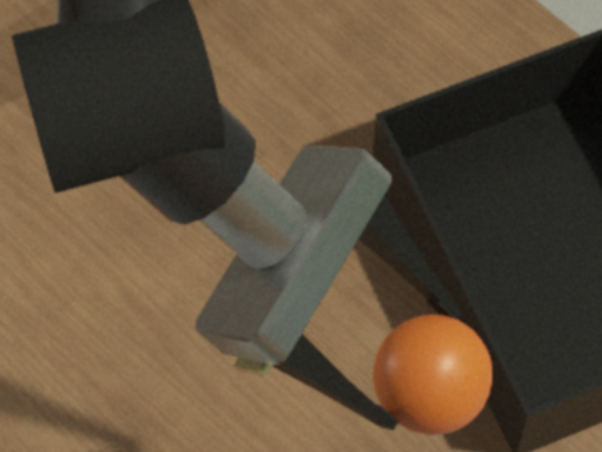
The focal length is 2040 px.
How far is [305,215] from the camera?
1068 mm

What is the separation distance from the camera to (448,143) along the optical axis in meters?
1.54

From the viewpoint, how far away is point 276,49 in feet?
5.18

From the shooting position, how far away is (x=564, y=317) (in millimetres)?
1477

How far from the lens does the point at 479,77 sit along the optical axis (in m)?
1.47

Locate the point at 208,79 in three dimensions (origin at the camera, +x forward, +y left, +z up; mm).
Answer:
(977, 44, 70)

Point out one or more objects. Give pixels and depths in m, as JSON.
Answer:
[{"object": "bin", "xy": [567, 238], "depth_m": 1.505}]

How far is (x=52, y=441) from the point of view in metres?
1.44

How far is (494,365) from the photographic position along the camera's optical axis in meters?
1.39

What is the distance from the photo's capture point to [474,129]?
1539 mm
